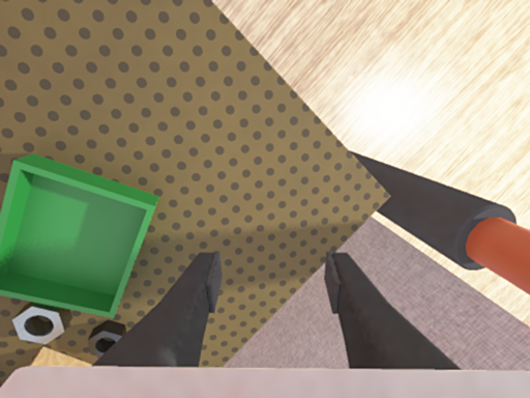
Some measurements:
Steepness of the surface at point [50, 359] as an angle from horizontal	90 deg
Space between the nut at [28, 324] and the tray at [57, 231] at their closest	1.2 centimeters
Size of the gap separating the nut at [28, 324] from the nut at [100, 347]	2.4 centimeters
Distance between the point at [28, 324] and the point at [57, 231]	9.8 centimeters
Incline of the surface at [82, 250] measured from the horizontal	0 deg
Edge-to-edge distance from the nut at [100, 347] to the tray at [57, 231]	2.7 centimeters
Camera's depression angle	68 deg
